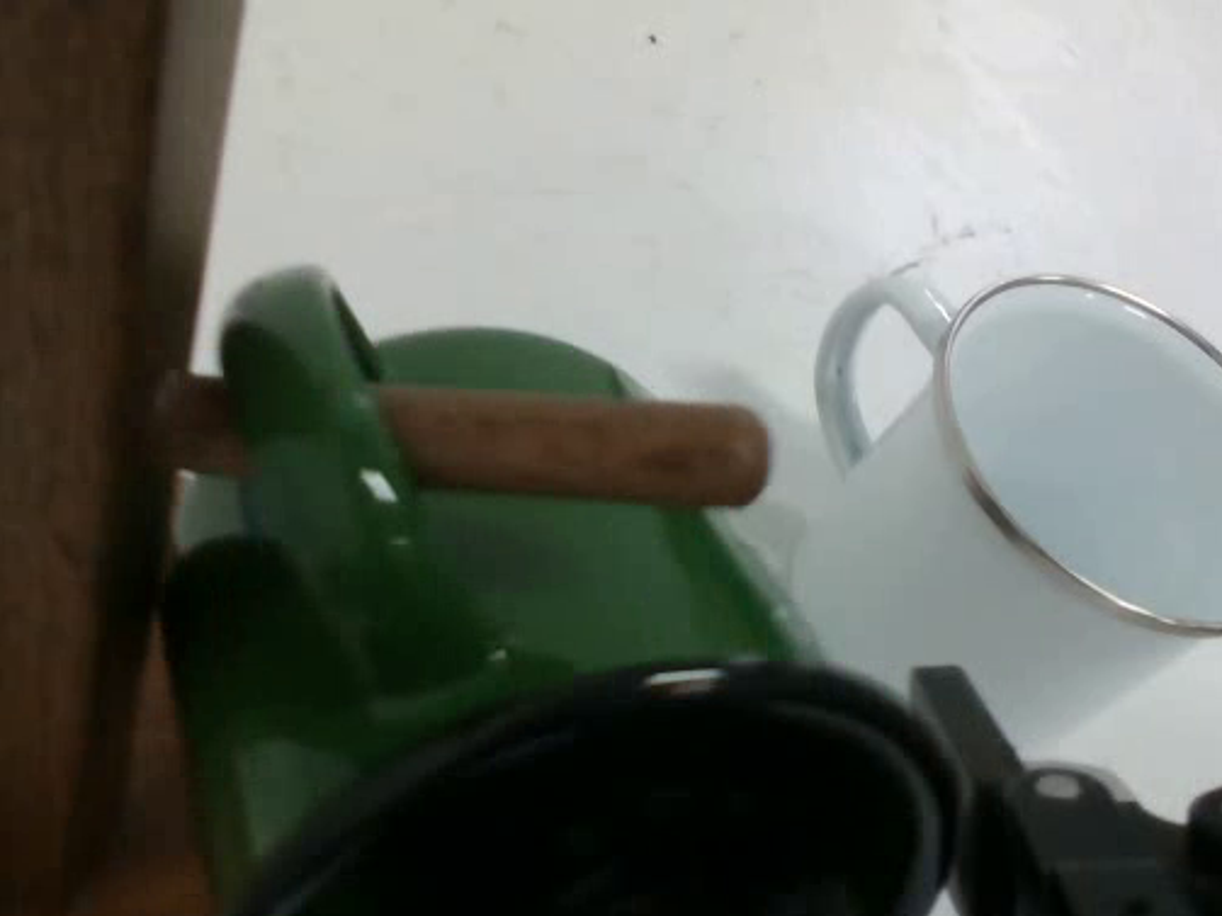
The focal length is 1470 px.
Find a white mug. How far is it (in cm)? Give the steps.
Location: (1096, 489)
Opposite edges: (1031, 738), (1087, 280)
Span in pixels = √((1087 - 1031)² + (738 - 280)²) = 461 px
Real span ≈ 9.7 cm
Depth = focal length × real span / span in pixels = 1470 × 9.7 / 461 = 30.9 cm
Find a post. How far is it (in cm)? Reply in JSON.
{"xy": [18, 414], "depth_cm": 12.4}
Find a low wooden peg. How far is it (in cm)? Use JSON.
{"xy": [564, 450], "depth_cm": 12.3}
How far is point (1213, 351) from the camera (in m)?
0.31
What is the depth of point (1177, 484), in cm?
31.6
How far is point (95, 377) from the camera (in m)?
0.12
